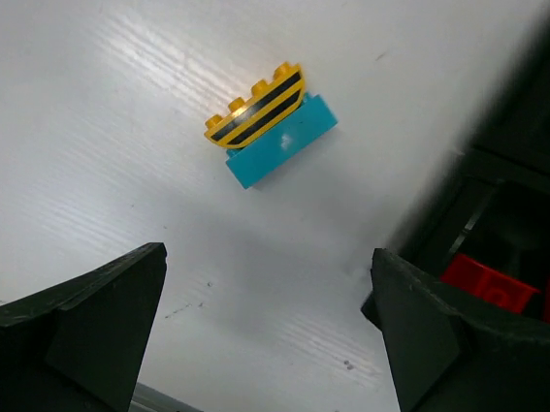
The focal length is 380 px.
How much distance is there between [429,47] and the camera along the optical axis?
0.235m

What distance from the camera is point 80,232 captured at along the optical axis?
244 mm

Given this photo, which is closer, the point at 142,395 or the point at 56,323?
the point at 56,323

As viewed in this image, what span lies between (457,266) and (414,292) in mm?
147

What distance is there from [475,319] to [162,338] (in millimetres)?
230

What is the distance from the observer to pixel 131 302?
0.388 feet

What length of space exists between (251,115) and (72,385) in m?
0.154

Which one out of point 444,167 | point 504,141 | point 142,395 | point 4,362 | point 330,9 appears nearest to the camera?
point 4,362

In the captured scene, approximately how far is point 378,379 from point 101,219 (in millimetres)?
226

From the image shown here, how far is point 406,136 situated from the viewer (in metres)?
0.245

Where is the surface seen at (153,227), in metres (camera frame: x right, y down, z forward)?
(-0.078, 0.014, 0.246)

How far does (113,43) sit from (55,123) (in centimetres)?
5.9

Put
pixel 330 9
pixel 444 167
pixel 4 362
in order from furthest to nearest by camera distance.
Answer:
pixel 444 167 → pixel 330 9 → pixel 4 362

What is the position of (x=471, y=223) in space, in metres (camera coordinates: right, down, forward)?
(0.111, 0.010, 0.211)

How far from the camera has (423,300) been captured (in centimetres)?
9.4

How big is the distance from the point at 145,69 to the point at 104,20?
0.035m

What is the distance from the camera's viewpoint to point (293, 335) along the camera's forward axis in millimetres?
267

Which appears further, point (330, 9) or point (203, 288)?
point (203, 288)

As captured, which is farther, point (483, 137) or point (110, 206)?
point (110, 206)

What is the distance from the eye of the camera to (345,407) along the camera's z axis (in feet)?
0.922

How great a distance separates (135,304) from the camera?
12.2 centimetres

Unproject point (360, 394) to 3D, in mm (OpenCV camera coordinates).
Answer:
(64, 141, 279)

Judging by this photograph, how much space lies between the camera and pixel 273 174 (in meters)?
0.244
